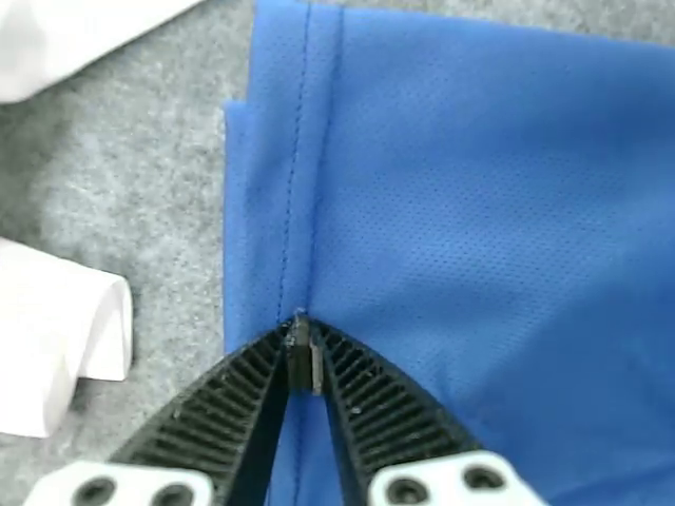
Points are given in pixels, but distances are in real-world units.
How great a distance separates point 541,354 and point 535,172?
0.157 feet

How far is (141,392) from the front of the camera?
0.421 ft

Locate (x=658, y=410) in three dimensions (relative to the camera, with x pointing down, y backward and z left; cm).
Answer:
(4.4, -12.9, -9.0)

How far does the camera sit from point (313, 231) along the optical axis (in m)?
0.124

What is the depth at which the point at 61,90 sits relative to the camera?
0.395 ft

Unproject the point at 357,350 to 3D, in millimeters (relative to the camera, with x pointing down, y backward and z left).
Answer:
(23, -109, -7)

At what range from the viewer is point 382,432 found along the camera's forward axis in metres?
0.086

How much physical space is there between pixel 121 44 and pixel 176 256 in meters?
0.054

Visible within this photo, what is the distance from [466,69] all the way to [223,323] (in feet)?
0.293

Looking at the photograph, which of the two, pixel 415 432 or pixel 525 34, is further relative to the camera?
pixel 525 34

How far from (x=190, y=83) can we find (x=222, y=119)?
12 millimetres

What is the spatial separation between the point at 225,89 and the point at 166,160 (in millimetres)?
24

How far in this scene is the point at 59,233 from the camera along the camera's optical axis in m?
0.124

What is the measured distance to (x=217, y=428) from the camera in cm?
8.8

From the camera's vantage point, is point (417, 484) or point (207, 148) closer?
point (417, 484)

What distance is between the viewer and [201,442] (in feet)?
0.278

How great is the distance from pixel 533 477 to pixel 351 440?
0.249 feet

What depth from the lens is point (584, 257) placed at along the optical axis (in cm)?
12.4

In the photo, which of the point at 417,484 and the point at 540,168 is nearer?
the point at 417,484

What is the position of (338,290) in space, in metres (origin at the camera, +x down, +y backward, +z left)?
(0.011, -0.126, -0.003)

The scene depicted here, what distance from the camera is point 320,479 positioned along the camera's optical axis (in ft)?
0.430
